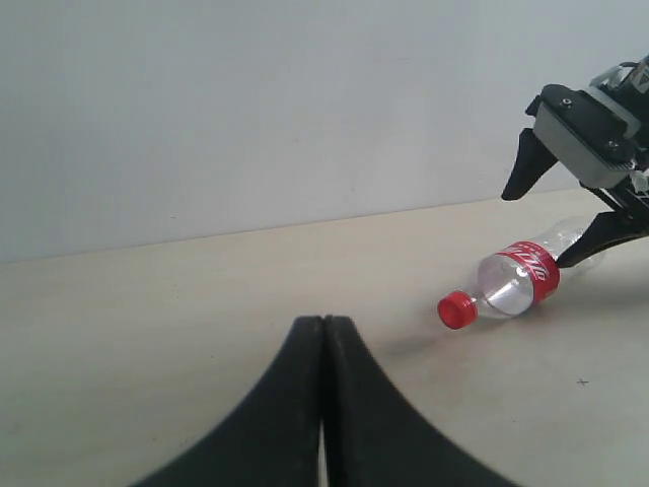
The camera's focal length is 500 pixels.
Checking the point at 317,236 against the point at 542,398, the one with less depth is the point at 542,398.
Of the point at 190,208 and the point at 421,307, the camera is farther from the point at 190,208.
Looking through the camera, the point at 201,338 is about forty-nine centimetres away.
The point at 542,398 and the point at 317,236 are thirty-six centimetres apart.
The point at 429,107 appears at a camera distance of sixty-eight centimetres.
